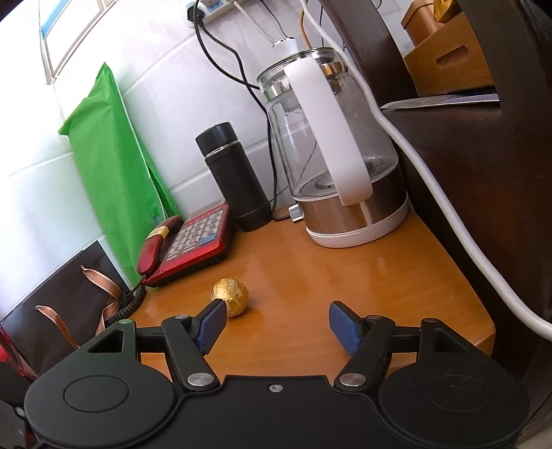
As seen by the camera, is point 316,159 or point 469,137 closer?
point 469,137

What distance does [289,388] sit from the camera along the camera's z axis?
5.4cm

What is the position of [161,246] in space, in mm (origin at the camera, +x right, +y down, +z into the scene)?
(-212, 4, 432)

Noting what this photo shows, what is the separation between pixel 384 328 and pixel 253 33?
0.542m

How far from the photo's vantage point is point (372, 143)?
0.232 meters

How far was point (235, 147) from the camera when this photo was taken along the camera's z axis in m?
0.419

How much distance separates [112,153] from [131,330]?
57.9cm

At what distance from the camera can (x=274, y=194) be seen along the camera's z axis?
513 mm

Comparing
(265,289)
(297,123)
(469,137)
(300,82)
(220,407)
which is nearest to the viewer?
(220,407)

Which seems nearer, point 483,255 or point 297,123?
point 483,255

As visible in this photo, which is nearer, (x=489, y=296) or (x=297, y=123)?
(x=489, y=296)

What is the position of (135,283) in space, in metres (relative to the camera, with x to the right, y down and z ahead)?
(-0.409, 0.111, 0.643)

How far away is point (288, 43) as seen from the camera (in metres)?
0.220

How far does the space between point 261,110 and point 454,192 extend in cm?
42.8

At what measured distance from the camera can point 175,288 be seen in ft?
1.256

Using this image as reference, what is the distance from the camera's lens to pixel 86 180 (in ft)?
1.868

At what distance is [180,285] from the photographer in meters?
0.385

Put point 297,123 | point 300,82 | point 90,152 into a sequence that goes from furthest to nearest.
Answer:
point 90,152, point 297,123, point 300,82

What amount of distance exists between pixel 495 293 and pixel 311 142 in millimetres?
211

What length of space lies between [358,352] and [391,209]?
0.210 meters

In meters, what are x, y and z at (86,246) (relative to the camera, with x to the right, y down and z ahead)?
(-0.566, 0.005, 0.604)

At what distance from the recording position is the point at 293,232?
37.6 centimetres

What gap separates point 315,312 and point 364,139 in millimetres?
168
